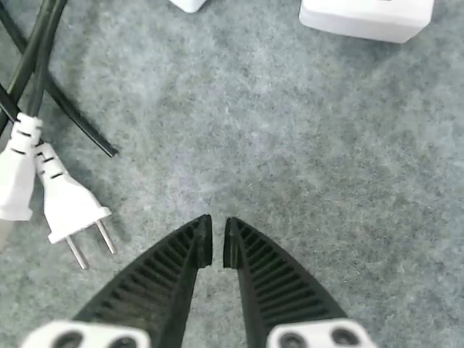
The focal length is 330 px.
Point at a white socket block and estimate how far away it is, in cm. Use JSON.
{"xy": [366, 15], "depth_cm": 12.8}
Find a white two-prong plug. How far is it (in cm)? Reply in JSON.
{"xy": [70, 211], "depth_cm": 13.1}
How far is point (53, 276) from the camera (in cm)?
14.2
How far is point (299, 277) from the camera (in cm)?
9.6
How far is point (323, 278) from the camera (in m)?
0.154
